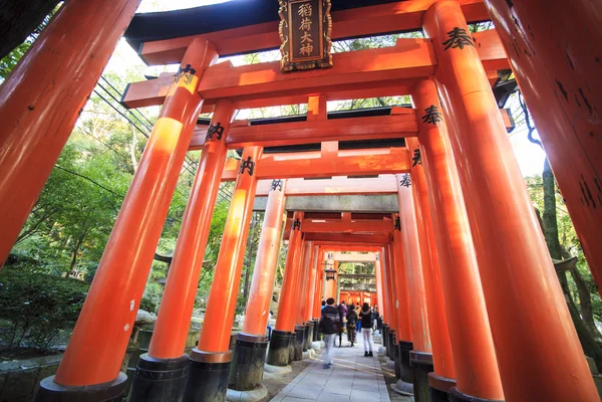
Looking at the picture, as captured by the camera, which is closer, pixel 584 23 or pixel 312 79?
pixel 584 23

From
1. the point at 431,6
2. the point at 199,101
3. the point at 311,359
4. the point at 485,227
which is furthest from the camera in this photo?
the point at 311,359

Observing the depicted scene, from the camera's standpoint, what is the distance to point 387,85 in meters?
4.29

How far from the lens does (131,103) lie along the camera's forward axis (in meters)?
5.03

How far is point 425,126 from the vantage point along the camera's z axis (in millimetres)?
4188

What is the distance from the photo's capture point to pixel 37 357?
350 centimetres

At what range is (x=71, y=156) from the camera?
8102mm

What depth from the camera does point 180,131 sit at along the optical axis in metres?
3.64

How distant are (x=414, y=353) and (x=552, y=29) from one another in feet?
18.7

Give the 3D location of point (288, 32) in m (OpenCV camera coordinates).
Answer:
(-0.19, -2.55, 4.02)

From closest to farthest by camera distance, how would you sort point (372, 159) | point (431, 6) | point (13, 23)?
point (13, 23) → point (431, 6) → point (372, 159)

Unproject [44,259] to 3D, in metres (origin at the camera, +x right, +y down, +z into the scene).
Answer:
(-7.99, 1.83, 8.26)

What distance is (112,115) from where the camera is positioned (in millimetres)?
19703

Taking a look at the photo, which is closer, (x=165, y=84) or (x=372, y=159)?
(x=165, y=84)

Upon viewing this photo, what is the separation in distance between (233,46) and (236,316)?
12221mm

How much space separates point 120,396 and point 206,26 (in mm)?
5104

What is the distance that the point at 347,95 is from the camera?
498 centimetres

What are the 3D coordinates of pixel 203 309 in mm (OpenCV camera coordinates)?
(-6204, 6840, 16797)

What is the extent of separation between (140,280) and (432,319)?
13.0 feet

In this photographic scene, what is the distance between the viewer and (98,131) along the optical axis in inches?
774

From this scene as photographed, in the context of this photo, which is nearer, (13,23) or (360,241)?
(13,23)

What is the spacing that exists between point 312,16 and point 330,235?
9.22m

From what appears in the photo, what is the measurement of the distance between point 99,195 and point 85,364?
7802 mm
